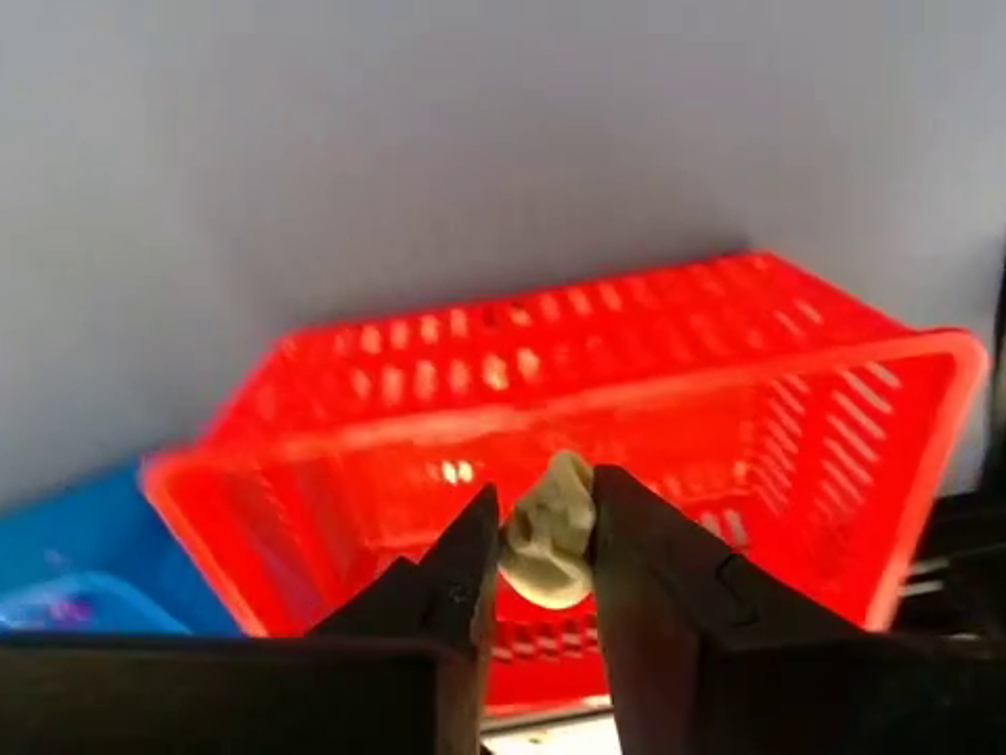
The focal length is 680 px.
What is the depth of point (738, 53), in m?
0.138
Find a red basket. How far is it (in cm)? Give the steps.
Location: (709, 374)
Endpoints: (191, 448), (952, 439)
Span in pixels = √((952 - 191)² + (448 - 439)²) = 761 px
Actual span ≈ 13.9 cm
Depth = focal length · actual span / span in pixels = 680 · 13.9 / 761 = 12.4 cm
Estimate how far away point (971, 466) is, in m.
0.212
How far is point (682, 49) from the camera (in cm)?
13.7
